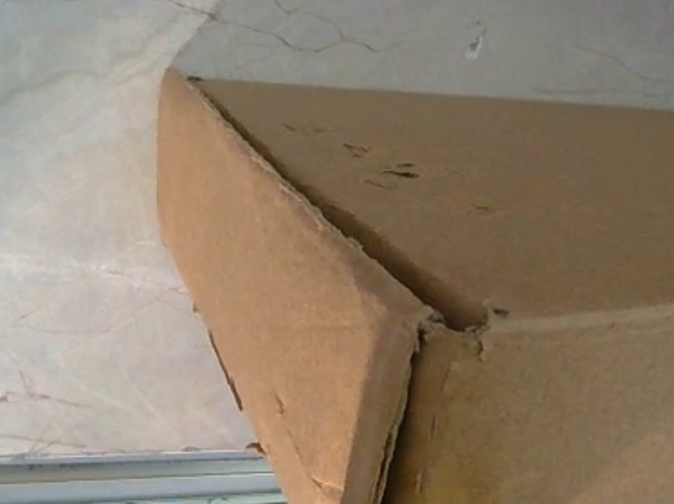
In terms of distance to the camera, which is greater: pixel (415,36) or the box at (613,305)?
Pixel (415,36) lies farther out.
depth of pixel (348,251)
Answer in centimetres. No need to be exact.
The camera is 10 centimetres from pixel (348,251).
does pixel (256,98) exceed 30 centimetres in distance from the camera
No
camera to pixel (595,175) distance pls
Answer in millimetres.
153 millimetres, roughly.
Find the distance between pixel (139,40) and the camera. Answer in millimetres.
The depth is 203 millimetres.
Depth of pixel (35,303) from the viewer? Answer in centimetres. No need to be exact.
22 centimetres from the camera.
